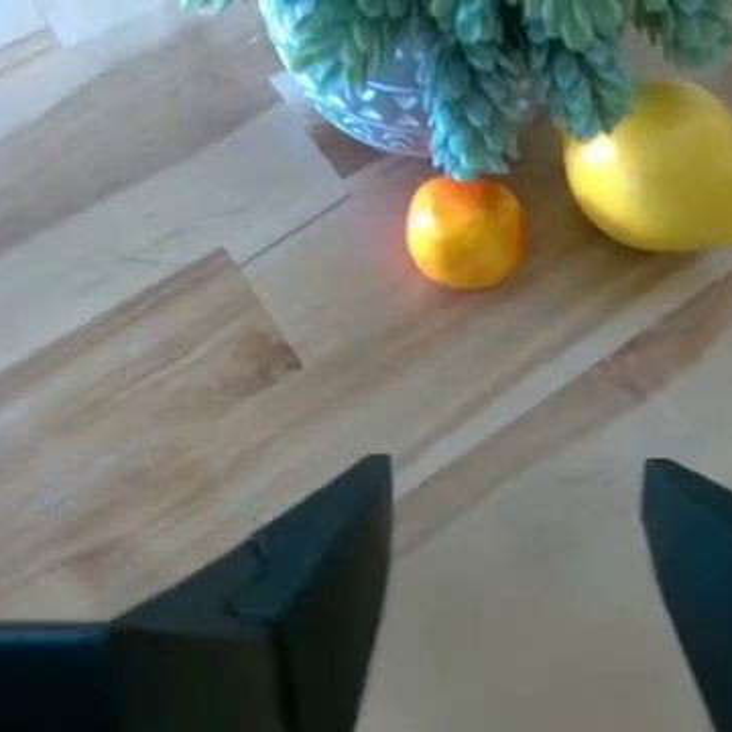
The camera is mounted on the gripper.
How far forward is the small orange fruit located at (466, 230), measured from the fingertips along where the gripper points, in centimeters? roughly 7.9 cm
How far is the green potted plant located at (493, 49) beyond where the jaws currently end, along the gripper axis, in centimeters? roughly 5.1 cm
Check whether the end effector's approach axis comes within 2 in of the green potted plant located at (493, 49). no
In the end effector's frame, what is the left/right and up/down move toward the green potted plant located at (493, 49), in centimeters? left by 0.3 cm, up by 7.1 cm
